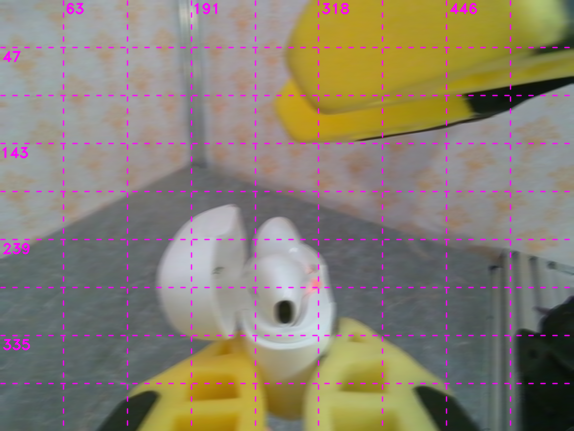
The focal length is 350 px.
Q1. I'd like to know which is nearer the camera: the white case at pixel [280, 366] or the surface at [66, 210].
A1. the white case at pixel [280, 366]

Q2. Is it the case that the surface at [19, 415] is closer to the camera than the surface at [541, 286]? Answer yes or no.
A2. yes

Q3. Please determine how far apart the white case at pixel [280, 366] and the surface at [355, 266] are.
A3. 544 mm

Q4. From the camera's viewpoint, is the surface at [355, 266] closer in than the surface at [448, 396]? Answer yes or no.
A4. no

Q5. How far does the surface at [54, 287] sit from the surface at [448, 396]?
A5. 587 mm

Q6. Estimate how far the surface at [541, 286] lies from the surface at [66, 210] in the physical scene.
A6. 843 mm

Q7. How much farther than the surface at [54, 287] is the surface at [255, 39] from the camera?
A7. 204 mm

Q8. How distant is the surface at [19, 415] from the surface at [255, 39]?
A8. 703 mm

